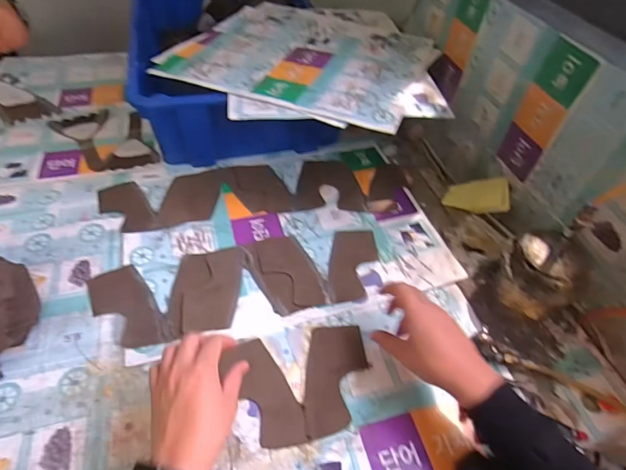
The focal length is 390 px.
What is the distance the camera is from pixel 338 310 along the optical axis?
0.588m

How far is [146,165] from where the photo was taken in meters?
0.778

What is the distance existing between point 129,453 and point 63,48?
147.9 cm

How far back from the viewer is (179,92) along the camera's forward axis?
68.5 cm

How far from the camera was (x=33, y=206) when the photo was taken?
0.699 m

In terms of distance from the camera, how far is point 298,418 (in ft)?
1.594

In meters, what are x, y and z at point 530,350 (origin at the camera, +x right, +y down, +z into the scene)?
(0.304, 0.162, 0.547)

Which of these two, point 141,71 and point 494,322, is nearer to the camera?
point 494,322

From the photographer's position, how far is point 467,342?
43.7 cm

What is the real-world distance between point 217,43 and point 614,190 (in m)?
0.748

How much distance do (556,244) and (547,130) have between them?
19.2 centimetres

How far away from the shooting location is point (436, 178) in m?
0.779

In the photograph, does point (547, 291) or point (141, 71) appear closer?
point (547, 291)

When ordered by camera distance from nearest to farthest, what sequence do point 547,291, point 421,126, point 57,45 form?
point 547,291, point 421,126, point 57,45

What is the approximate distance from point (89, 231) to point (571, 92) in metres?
0.773

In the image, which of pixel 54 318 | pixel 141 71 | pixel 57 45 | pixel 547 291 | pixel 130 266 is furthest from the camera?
pixel 57 45

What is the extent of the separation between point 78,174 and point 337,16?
667 millimetres

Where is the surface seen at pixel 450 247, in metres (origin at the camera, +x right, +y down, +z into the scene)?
(0.234, 0.022, 0.663)

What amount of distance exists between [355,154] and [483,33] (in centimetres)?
31.3

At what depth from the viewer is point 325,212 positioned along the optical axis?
0.717 meters

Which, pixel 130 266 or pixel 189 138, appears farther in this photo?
pixel 189 138

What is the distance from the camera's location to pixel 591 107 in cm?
52.5

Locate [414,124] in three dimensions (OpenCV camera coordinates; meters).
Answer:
(0.226, -0.246, 0.873)
